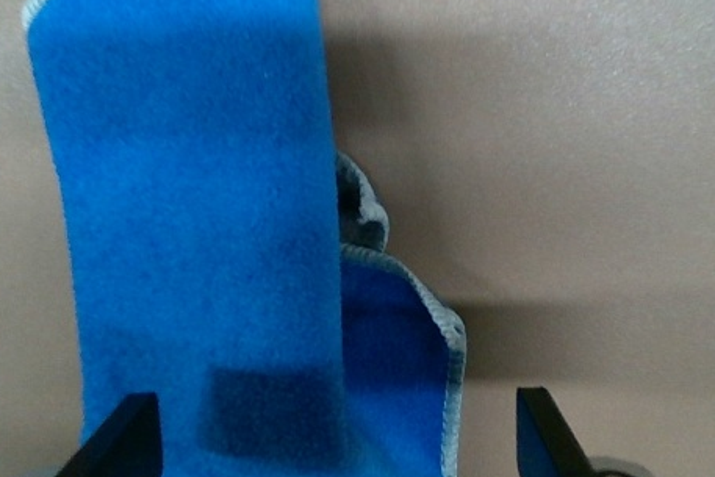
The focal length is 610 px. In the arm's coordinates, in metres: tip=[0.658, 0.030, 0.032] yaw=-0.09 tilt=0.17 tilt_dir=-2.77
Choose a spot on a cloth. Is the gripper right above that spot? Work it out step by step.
Cloth: pixel (191, 224)
Going straight down, the gripper lands at: (343, 390)
Gap right in the image ≈ -0.044 m
Gap up in the image ≈ 0.044 m
Image right, in the arm's axes = (cos(yaw), sin(yaw)) = (cos(-0.09), sin(-0.09)) = (0.996, -0.090)
Image up, in the arm's axes = (-sin(yaw), cos(yaw)) = (0.090, 0.996)
Move = gap right × image right + gap up × image up = -0.044 × (0.996, -0.090) + 0.044 × (0.090, 0.996) = (-0.040, 0.048) m
New position = tip + move = (0.658, 0.030) + (-0.040, 0.048) = (0.618, 0.078) m
Length of the move = √((-0.040)² + 0.048²) = 0.062 m
Lined up (within 0.02 m)? 0.062 ≥ 0.02, so no
